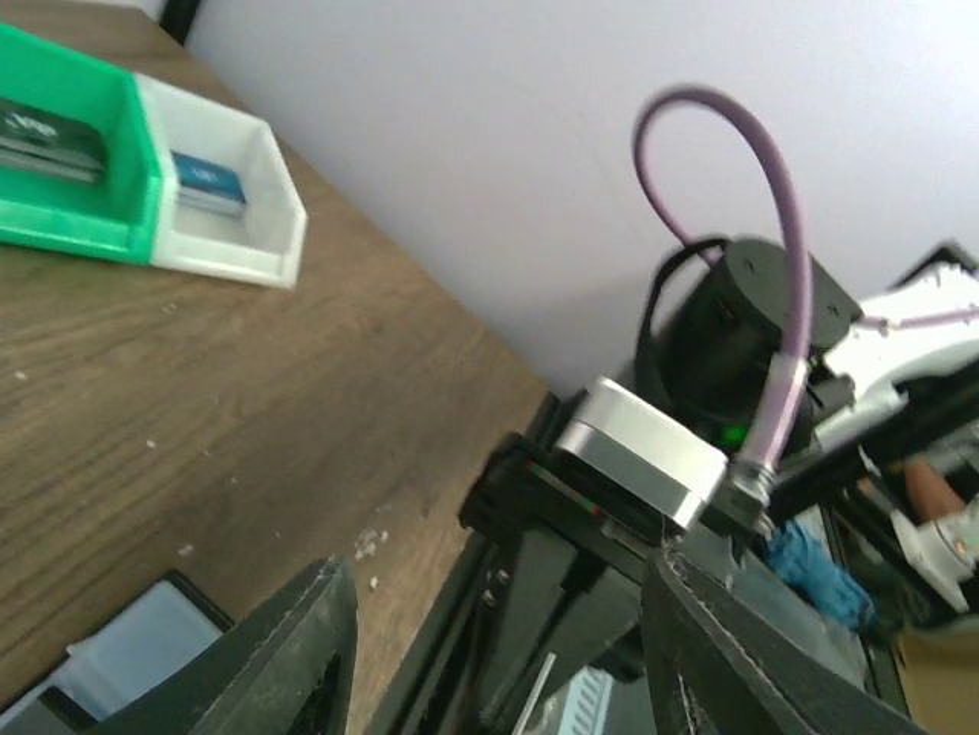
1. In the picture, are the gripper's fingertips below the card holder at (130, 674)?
No.
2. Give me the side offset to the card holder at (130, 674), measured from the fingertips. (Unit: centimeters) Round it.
That's 19 cm left.
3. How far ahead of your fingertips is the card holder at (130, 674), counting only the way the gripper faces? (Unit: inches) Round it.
5 in in the pointing direction.
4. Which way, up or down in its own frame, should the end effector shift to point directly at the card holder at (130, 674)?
It's down in the gripper's frame.
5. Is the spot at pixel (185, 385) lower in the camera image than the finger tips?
No.
